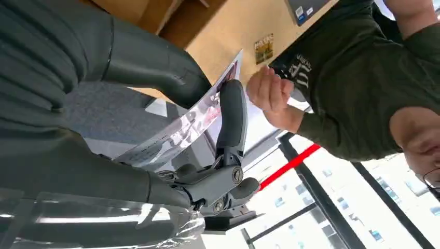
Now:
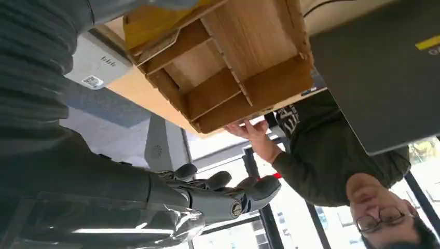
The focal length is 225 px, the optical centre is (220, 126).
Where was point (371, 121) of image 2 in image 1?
out of view
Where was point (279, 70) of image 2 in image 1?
out of view
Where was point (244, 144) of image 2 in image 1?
[276, 134]
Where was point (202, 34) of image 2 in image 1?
out of view
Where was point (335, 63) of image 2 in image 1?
out of view
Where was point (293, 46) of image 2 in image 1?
out of view
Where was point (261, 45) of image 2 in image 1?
out of view
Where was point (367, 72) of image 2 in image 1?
out of view
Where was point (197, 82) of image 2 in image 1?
[144, 8]
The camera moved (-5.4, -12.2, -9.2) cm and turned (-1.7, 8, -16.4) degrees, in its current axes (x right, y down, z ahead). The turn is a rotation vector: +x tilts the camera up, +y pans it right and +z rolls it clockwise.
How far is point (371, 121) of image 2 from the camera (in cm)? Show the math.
Match in image 1: out of view, so can't triangulate
Depth ~ 32.6 cm
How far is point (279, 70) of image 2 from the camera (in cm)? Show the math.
Match in image 1: out of view, so can't triangulate
Depth ~ 35.6 cm
